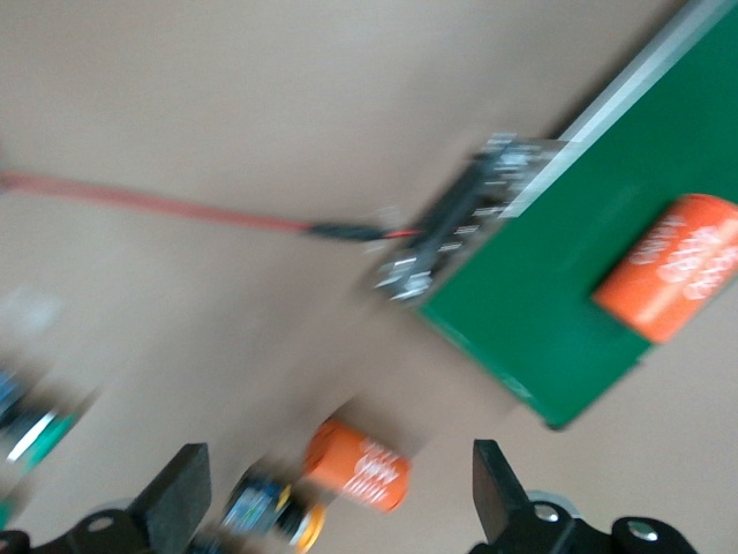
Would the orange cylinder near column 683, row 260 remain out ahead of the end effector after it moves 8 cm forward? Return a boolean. True
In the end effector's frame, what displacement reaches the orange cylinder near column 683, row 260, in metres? It's 0.198 m right, 0.066 m up and 0.110 m forward.
